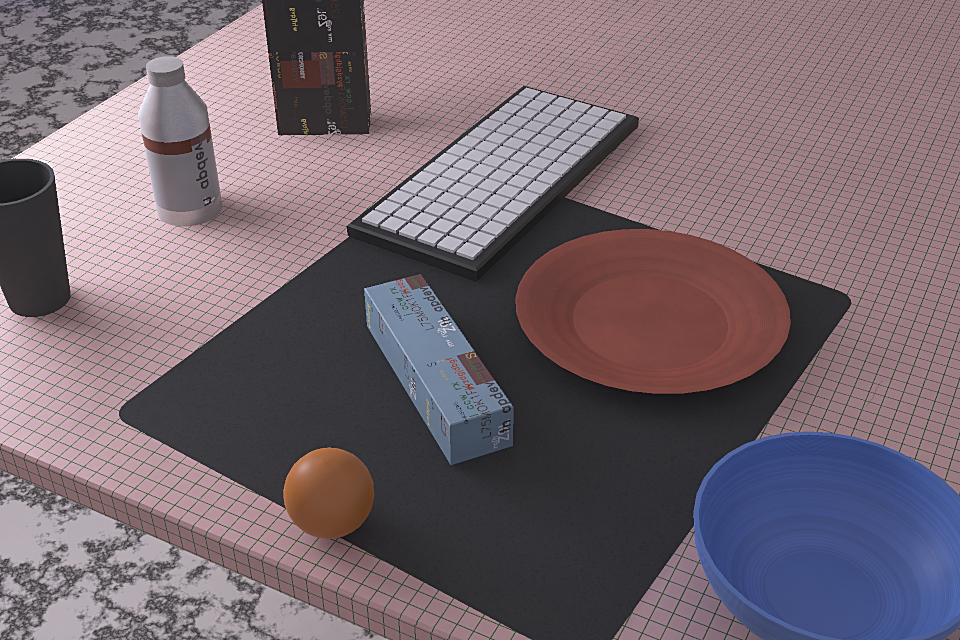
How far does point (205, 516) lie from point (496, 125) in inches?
20.72

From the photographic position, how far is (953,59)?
1320 millimetres

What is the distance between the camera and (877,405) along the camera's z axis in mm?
880

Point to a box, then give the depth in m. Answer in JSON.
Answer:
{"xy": [439, 369], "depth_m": 0.855}

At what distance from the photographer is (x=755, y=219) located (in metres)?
1.073

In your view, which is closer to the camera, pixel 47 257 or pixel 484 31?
pixel 47 257

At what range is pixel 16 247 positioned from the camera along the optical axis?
91.9 cm

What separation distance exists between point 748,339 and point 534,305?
0.538ft

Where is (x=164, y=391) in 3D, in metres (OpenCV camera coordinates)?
(-0.230, 0.052, 0.895)

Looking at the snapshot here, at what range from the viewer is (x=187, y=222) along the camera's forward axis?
1066 millimetres

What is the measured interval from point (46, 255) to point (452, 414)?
1.158ft

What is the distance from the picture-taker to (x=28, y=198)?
90.0 cm

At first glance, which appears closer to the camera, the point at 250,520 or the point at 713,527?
the point at 713,527

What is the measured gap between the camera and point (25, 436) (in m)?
0.858

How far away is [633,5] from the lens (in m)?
1.436

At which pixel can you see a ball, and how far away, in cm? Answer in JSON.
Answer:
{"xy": [328, 493], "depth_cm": 74.5}

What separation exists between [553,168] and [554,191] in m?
0.035

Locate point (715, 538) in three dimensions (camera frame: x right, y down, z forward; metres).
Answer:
(0.143, 0.133, 0.746)

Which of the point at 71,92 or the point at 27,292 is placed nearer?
the point at 27,292
